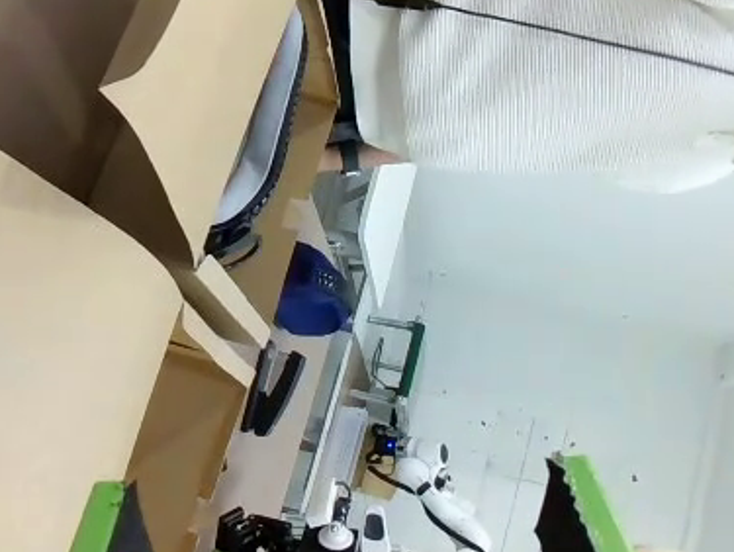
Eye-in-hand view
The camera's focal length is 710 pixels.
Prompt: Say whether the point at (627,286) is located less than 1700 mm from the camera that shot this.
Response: Nope

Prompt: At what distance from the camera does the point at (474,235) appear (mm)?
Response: 3415 mm

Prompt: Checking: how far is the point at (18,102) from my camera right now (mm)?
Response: 323 mm

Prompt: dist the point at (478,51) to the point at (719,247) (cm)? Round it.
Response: 276 cm

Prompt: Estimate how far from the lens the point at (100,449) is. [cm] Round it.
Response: 32 cm

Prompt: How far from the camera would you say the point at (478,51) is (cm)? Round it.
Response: 78 cm

